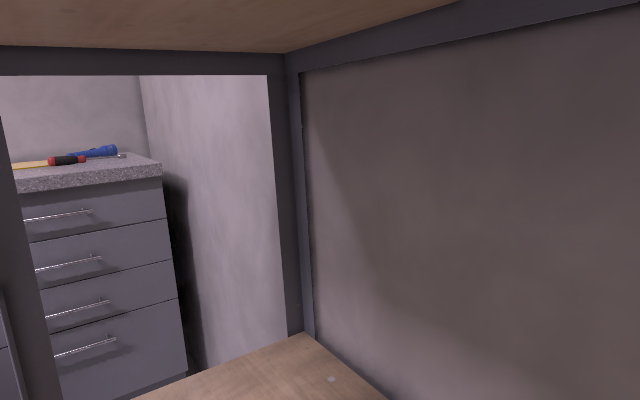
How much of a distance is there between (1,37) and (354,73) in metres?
0.39

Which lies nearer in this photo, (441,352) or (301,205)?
(441,352)

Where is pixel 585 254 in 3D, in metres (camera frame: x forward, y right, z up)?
(0.326, 0.214, -0.044)

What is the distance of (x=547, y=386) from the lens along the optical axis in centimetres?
37.3

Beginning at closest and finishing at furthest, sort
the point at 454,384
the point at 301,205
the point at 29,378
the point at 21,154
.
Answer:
1. the point at 454,384
2. the point at 29,378
3. the point at 301,205
4. the point at 21,154

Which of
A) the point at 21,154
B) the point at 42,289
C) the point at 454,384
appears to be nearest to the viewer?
the point at 454,384

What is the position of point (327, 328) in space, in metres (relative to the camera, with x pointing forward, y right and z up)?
(0.698, 0.013, -0.221)

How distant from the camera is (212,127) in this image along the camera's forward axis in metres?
1.02

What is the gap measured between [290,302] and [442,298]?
0.34 metres

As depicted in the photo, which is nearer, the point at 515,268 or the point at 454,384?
the point at 515,268

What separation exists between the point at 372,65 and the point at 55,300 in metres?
1.12

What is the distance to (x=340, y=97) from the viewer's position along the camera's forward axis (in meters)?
0.56

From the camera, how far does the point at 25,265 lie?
1.646ft

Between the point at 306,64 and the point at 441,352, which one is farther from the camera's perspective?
the point at 306,64

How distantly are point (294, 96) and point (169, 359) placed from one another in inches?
42.72

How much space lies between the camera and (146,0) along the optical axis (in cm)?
31.5

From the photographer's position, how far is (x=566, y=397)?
35.9 cm

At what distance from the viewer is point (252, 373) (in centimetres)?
63.8

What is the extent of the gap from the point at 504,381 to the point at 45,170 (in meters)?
1.26

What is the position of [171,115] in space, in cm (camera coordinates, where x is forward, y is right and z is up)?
(133.4, -48.9, 27.8)

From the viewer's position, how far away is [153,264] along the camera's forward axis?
126.8 centimetres

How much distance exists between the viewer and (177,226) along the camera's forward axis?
1.53 metres

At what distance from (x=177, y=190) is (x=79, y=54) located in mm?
973
